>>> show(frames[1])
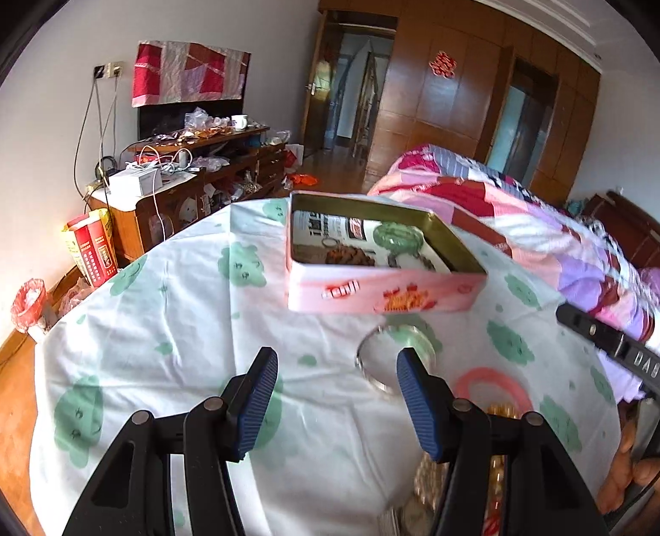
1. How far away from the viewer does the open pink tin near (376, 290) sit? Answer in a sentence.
The image puts the open pink tin near (376, 290) at a depth of 0.7 ft.
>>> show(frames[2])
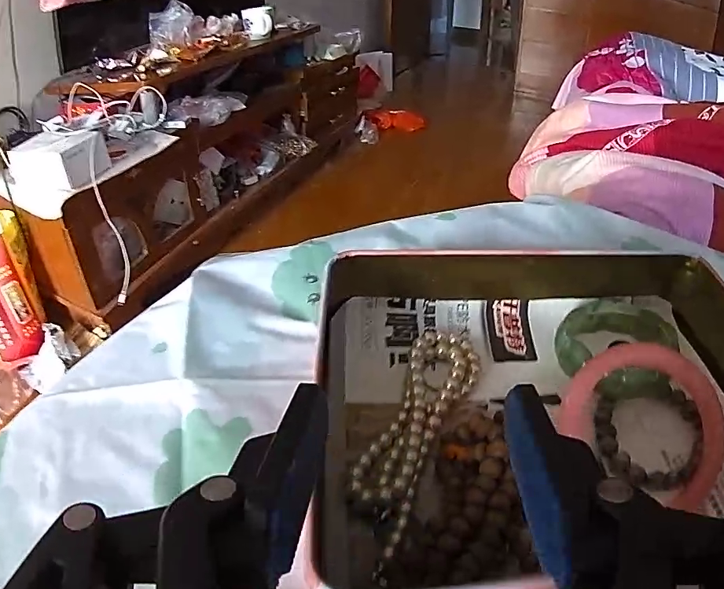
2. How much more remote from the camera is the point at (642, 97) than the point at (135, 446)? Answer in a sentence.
Taking the point at (135, 446) as the reference, the point at (642, 97) is farther away by 2.0 ft.
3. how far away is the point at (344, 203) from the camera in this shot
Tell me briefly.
The camera depth at the point at (344, 203) is 5.3 ft.
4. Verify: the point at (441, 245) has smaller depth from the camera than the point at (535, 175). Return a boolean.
True
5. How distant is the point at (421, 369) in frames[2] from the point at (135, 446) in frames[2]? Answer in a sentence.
The point at (421, 369) in frames[2] lies at a distance from the point at (135, 446) in frames[2] of about 0.4 ft.
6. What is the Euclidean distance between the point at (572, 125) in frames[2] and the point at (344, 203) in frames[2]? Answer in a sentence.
Going straight from the point at (572, 125) in frames[2] to the point at (344, 203) in frames[2] covers 2.9 ft.
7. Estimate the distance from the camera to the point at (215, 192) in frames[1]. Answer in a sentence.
In camera coordinates, the point at (215, 192) in frames[1] has a depth of 4.5 ft.
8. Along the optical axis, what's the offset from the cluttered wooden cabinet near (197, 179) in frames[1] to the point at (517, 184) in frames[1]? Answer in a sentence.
The front-to-back separation from the cluttered wooden cabinet near (197, 179) in frames[1] back to the point at (517, 184) in frames[1] is 1.4 ft.
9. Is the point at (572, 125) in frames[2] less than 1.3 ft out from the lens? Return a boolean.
False
